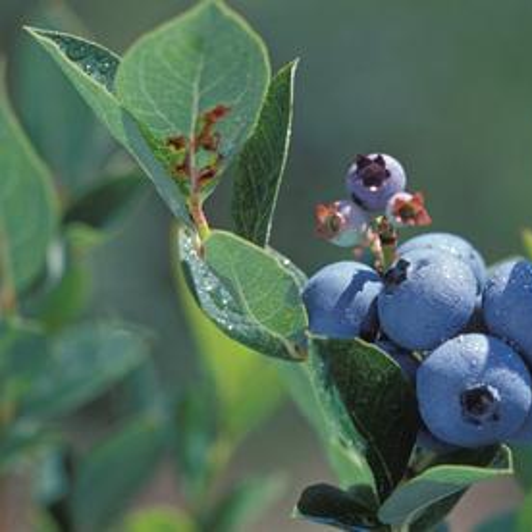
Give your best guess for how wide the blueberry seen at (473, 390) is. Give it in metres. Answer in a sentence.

For the blueberry seen at (473, 390), the width is 0.015 m.

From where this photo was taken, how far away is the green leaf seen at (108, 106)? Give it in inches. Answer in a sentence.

The distance from the camera to the green leaf seen at (108, 106) is 12.0 in.

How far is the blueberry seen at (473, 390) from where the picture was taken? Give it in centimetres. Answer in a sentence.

The camera sees the blueberry seen at (473, 390) at a depth of 30.1 cm.

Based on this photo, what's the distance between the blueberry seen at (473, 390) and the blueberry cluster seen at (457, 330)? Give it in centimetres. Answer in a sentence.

A straight line from the blueberry seen at (473, 390) to the blueberry cluster seen at (457, 330) would be 1.5 cm long.

